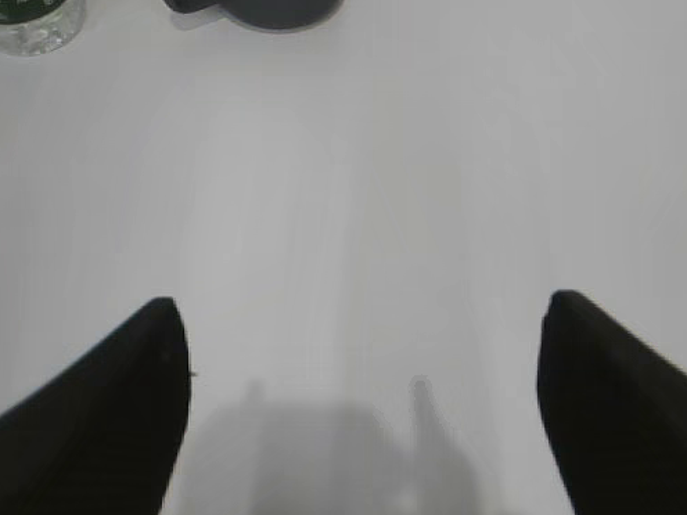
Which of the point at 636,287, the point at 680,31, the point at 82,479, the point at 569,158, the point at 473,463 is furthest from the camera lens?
the point at 680,31

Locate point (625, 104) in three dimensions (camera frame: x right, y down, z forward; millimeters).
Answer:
(162, -88, 380)

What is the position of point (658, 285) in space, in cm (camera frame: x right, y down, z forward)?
(15.0, 1.4, 32.1)

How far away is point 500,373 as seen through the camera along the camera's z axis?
301mm

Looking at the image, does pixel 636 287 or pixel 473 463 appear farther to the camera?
pixel 636 287

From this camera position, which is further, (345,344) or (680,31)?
(680,31)

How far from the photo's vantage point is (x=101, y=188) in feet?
1.165

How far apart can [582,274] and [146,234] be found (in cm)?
21.4

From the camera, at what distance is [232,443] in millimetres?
289

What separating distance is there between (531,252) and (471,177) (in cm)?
5.3

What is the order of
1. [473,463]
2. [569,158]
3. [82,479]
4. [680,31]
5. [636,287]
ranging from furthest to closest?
[680,31], [569,158], [636,287], [473,463], [82,479]

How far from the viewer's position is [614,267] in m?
0.327

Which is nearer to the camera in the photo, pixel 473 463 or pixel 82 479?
pixel 82 479

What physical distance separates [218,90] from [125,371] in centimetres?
31.9

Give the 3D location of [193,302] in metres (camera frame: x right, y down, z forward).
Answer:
(-0.069, 0.021, 0.322)

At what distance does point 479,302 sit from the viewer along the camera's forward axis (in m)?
0.318

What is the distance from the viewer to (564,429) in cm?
11.1

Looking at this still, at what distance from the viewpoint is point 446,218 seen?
34.3 centimetres

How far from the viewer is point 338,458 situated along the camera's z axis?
0.285 metres

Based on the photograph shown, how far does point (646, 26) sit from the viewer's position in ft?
1.354

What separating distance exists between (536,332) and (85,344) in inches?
7.96

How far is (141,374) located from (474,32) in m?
0.368

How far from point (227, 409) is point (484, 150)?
18.8 centimetres
